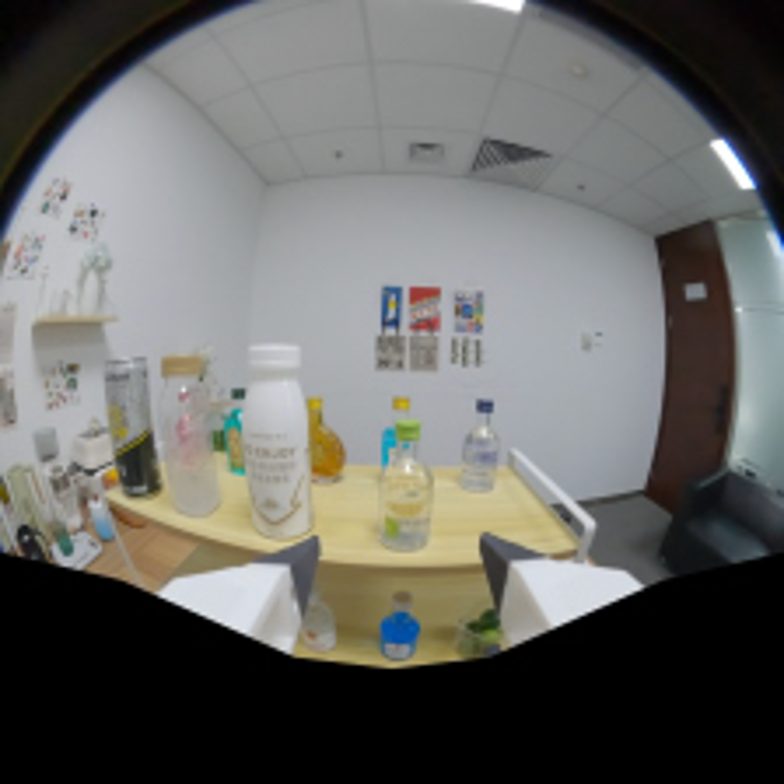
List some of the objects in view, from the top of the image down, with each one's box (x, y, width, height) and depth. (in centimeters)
1. white bottle: [242, 343, 70, 196]; 19.8 cm
2. glass bottle with wooden lid: [161, 354, 59, 164]; 21.6 cm
3. teal bottle: [224, 388, 21, 88]; 31.6 cm
4. blue bottle: [382, 396, 28, 73]; 31.0 cm
5. amber glass bottle: [308, 399, 38, 84]; 31.8 cm
6. clear bottle with blue cap: [458, 399, 42, 95]; 30.1 cm
7. clear bottle with green cap: [378, 420, 56, 133]; 20.3 cm
8. white bottle: [301, 588, 35, 63]; 23.0 cm
9. blue bottle: [382, 592, 38, 70]; 22.9 cm
10. green plant: [458, 609, 42, 49]; 23.8 cm

